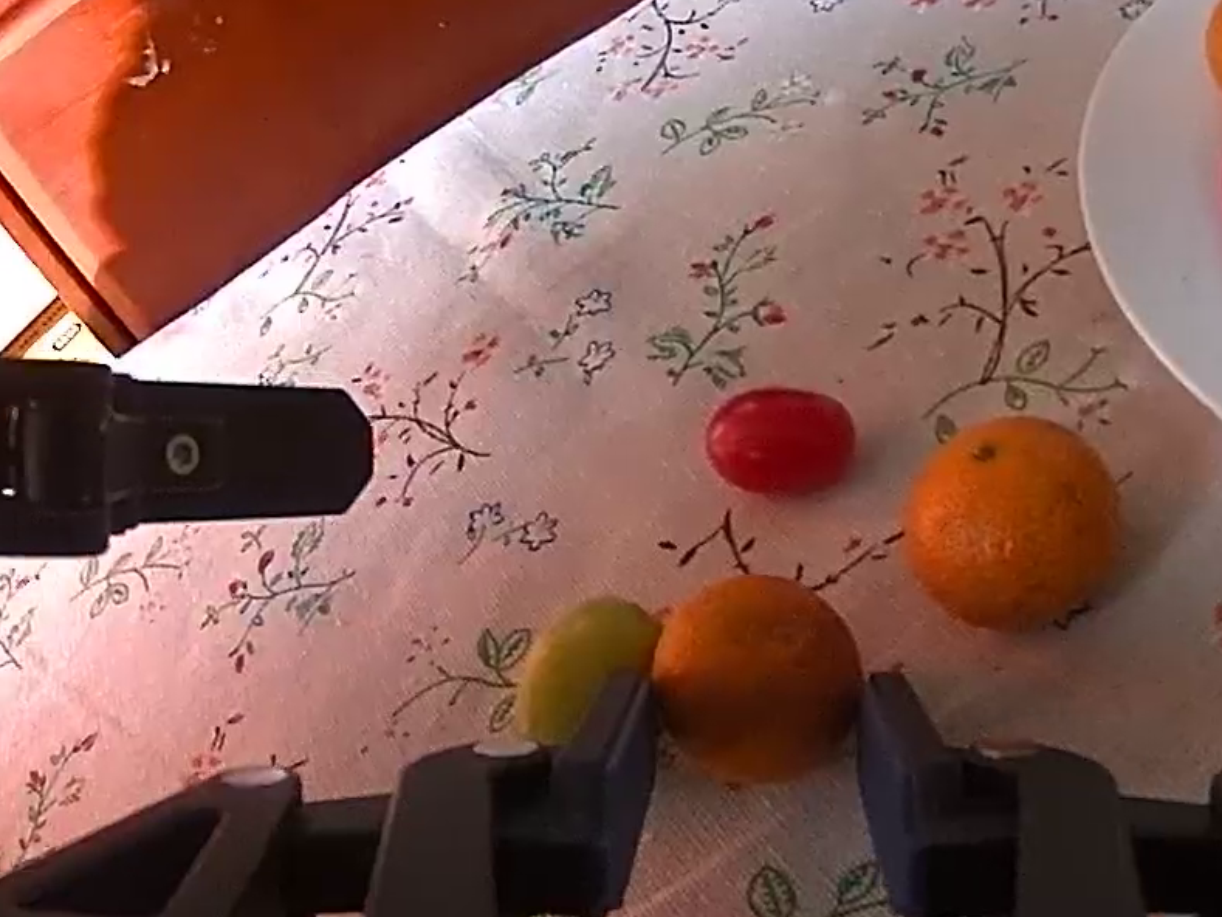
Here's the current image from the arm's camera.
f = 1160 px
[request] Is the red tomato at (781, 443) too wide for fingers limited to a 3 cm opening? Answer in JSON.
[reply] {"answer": false}
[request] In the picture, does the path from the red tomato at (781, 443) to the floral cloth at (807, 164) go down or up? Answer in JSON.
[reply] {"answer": "up"}
